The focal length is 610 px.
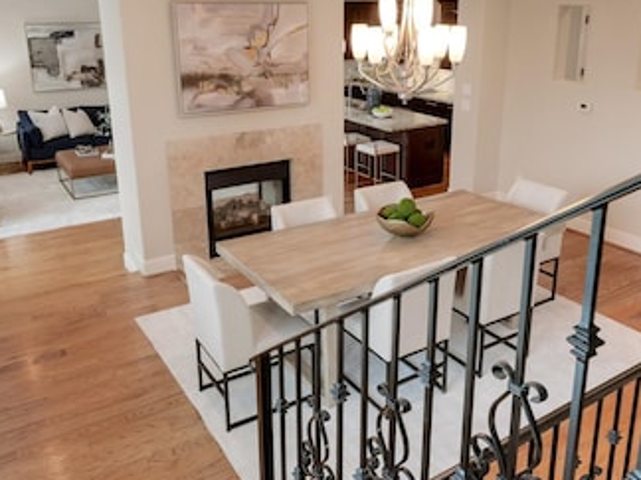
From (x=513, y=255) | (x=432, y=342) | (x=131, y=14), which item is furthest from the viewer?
(x=131, y=14)

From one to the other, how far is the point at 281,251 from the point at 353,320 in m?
0.58

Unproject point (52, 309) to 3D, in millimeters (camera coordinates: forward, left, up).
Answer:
(4716, 1989, -498)

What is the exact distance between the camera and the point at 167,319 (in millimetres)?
4532

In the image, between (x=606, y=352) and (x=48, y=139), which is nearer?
(x=606, y=352)

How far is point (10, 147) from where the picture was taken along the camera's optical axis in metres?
8.75

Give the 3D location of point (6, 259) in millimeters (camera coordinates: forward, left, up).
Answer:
(5652, 2801, -157)

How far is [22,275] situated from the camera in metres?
5.30

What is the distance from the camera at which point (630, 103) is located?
5.17 m

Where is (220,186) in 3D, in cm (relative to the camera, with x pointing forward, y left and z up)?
(536, 86, 48)

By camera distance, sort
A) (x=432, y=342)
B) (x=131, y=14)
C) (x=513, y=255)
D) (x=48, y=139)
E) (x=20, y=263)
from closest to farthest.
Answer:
(x=432, y=342) < (x=513, y=255) < (x=131, y=14) < (x=20, y=263) < (x=48, y=139)

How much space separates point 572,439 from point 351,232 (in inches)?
113

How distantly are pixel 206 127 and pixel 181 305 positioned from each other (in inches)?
58.5

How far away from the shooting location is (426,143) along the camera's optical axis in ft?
24.0

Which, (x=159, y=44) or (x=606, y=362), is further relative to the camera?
(x=159, y=44)

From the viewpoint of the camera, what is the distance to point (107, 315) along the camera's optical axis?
4623 millimetres

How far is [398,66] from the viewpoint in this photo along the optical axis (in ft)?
12.0

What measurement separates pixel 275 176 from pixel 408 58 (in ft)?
7.38

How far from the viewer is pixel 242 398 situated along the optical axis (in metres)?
3.64

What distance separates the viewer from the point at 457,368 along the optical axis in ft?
12.8

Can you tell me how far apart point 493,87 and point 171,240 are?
11.6ft

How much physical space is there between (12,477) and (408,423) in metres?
1.99

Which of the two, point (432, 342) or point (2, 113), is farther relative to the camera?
point (2, 113)
